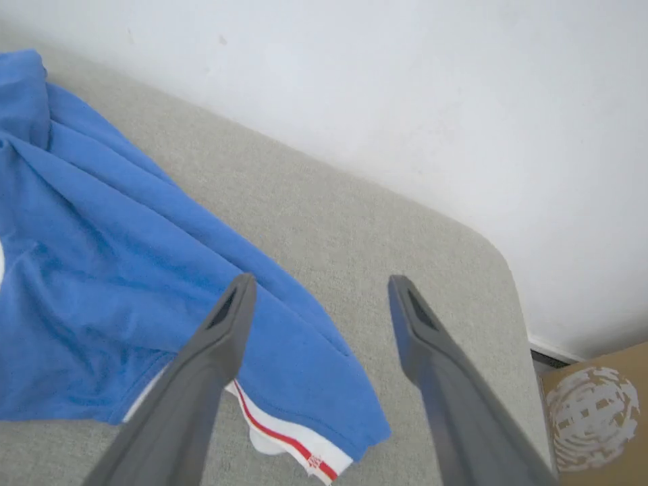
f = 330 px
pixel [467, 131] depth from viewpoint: 44.2 centimetres
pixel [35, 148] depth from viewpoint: 21.6 centimetres
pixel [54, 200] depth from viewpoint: 21.4 centimetres
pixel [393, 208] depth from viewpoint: 41.0 centimetres
